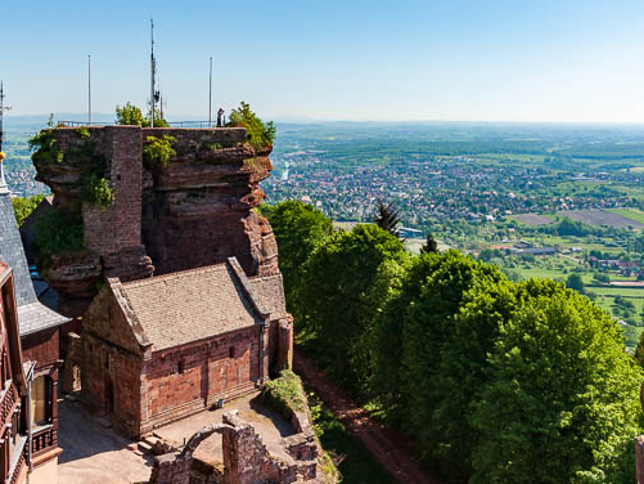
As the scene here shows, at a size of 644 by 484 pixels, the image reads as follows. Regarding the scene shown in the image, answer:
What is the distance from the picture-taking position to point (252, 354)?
3482 cm

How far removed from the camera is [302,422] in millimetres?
31356

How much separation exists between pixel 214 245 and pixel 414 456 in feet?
61.7

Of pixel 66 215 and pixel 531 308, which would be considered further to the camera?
pixel 66 215

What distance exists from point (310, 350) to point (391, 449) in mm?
16703

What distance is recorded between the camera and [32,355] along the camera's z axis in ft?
67.9

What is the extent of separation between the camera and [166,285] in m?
32.7

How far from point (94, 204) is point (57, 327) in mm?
15649

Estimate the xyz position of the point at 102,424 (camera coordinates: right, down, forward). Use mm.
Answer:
(-10808, 8948, 30884)

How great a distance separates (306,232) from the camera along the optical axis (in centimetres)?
5878

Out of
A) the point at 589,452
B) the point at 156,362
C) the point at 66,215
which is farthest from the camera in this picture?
the point at 66,215

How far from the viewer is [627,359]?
28823 mm

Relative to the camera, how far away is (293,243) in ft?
191

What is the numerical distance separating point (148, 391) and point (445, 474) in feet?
57.1

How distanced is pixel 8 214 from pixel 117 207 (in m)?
14.3

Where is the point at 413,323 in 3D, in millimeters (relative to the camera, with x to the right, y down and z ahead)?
(5343, 4779, 36496)

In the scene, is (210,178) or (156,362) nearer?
(156,362)

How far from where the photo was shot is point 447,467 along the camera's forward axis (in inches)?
1367

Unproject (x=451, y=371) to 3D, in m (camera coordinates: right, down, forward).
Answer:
(6.80, 6.77, 32.62)

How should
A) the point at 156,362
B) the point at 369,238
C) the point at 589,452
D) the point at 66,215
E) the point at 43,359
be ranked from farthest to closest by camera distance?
the point at 369,238 > the point at 66,215 > the point at 156,362 > the point at 589,452 > the point at 43,359

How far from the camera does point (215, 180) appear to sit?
40.8 meters

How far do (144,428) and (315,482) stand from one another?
862cm

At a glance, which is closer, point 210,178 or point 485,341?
point 485,341
